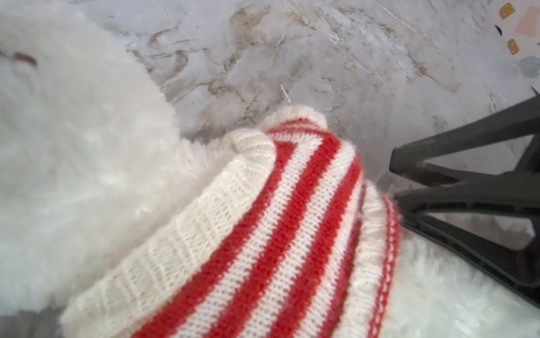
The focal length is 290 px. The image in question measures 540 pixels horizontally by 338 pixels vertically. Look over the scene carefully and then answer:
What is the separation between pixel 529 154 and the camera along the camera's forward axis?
0.511 ft

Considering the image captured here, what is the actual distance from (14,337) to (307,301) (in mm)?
135

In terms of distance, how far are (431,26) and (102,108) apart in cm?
48.2

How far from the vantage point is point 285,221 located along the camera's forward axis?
0.333ft

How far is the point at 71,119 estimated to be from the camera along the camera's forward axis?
7.6 centimetres

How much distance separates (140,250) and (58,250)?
0.077ft

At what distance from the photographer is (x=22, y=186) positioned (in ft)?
0.23

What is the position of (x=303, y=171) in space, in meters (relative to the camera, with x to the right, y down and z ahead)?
(0.012, 0.002, 0.117)

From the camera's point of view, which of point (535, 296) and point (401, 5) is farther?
point (401, 5)

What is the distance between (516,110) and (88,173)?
180mm

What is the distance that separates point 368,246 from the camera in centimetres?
11.4

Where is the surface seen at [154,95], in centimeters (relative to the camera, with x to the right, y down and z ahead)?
(-3.9, -2.2, 9.7)

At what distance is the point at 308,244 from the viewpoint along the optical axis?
3.97 inches

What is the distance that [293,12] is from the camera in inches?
12.50

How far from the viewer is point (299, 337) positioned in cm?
8.7

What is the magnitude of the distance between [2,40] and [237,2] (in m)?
0.24

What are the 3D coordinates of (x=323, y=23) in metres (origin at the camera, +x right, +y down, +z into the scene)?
(0.053, -0.138, 0.334)

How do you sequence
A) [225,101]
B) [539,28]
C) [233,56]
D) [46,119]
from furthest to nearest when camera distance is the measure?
[539,28], [233,56], [225,101], [46,119]

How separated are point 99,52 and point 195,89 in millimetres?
138

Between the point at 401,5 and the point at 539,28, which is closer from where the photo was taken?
the point at 401,5

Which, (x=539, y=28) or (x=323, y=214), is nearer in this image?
(x=323, y=214)

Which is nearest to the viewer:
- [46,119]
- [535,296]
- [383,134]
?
[46,119]

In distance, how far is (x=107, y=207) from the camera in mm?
82
